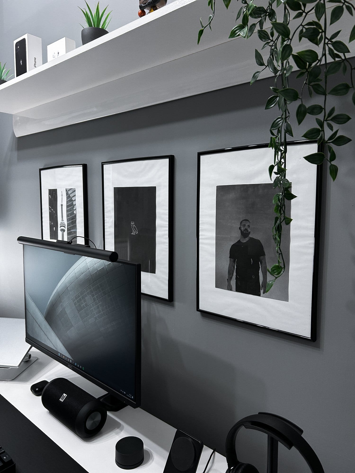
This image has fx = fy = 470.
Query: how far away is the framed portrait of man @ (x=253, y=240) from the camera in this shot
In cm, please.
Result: About 164.9 centimetres from the camera.
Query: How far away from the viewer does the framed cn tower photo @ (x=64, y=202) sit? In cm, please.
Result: Roughly 238.4 centimetres from the viewpoint.
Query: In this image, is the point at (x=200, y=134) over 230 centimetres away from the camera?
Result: no
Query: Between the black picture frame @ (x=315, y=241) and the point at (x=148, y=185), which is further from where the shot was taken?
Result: The point at (x=148, y=185) is further.
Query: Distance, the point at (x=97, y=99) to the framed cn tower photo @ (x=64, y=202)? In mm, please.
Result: They're about 564 millimetres apart.
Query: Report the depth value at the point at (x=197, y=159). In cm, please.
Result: It's roughly 179.4 centimetres from the lens.
